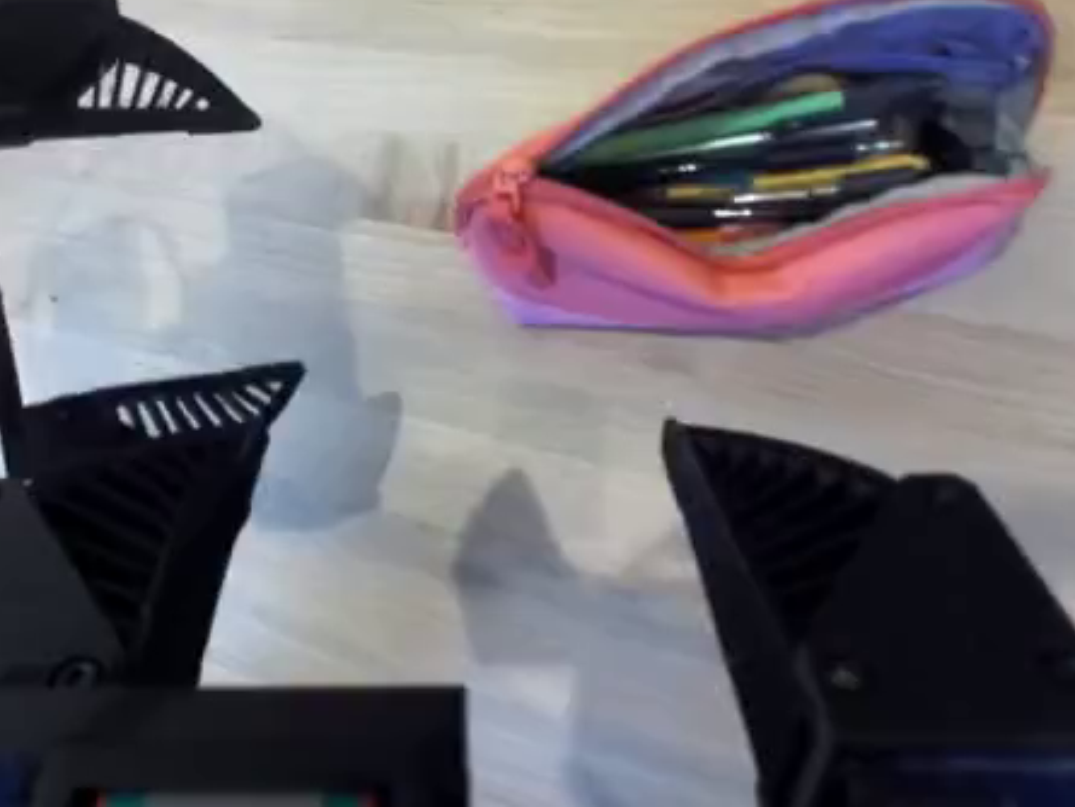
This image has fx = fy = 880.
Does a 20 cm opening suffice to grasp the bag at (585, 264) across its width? yes
